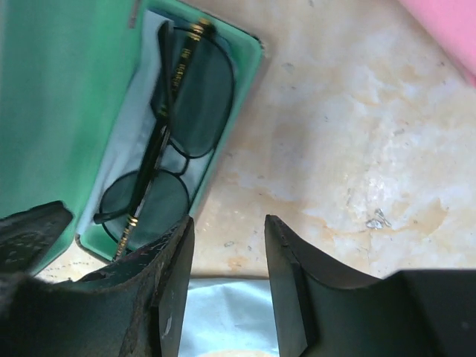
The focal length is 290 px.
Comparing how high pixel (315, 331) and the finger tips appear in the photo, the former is lower.
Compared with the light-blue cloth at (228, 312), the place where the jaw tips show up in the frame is higher.
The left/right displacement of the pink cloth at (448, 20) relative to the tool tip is 8.5 cm right.
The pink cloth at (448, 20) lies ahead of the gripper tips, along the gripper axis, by 3.8 cm.
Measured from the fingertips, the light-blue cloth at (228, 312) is 7.8 cm away.
